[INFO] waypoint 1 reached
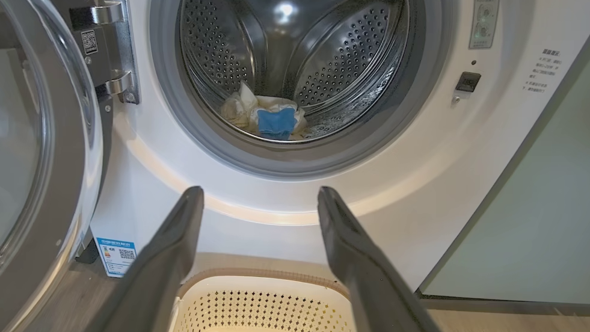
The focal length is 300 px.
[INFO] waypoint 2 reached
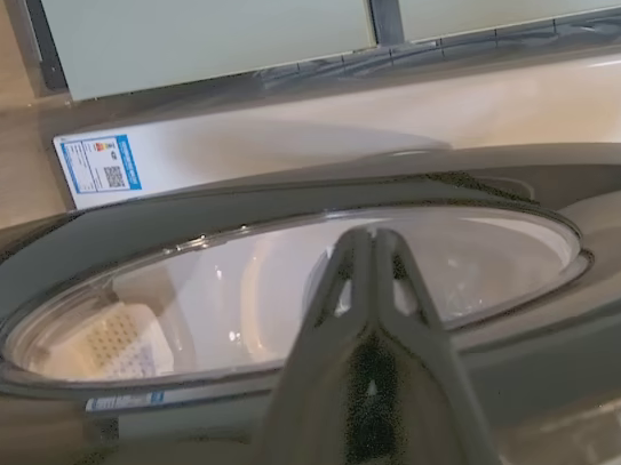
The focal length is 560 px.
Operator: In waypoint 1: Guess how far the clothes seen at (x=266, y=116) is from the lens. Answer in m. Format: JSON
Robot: {"result_m": 0.519}
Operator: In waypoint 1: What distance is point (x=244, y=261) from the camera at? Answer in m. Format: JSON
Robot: {"result_m": 0.512}
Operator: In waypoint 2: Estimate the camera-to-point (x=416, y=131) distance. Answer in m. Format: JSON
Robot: {"result_m": 0.494}
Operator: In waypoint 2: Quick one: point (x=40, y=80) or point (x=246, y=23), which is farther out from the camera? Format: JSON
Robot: {"result": "point (x=40, y=80)"}
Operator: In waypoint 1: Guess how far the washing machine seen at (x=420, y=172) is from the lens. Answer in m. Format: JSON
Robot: {"result_m": 0.413}
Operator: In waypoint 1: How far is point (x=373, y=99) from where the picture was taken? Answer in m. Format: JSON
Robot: {"result_m": 0.414}
